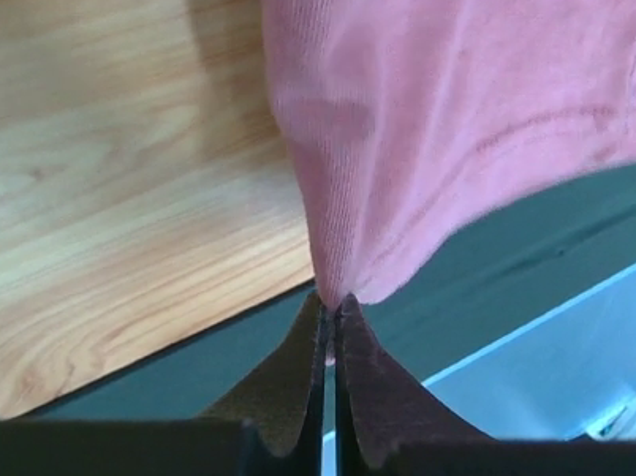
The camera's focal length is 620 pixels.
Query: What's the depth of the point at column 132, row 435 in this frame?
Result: 3.3 centimeters
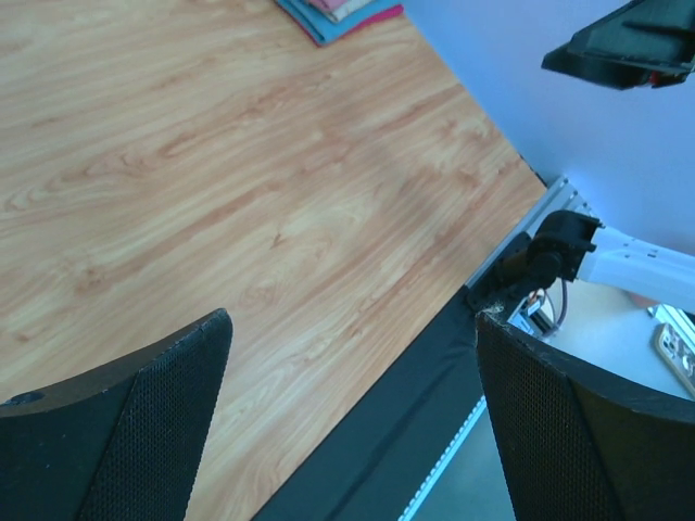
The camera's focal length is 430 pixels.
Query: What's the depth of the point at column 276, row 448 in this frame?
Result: 42.6 centimeters
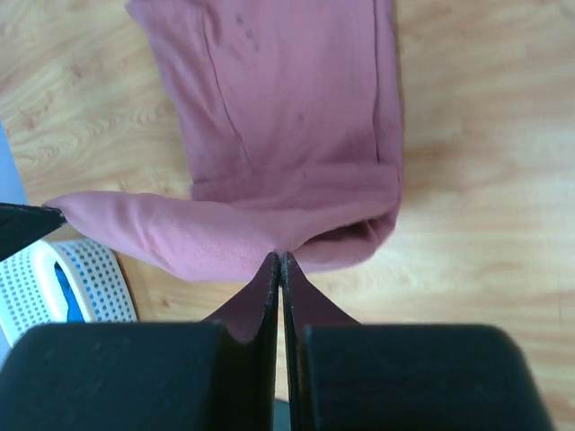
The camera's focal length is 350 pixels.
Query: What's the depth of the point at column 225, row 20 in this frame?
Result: 33.3 centimeters
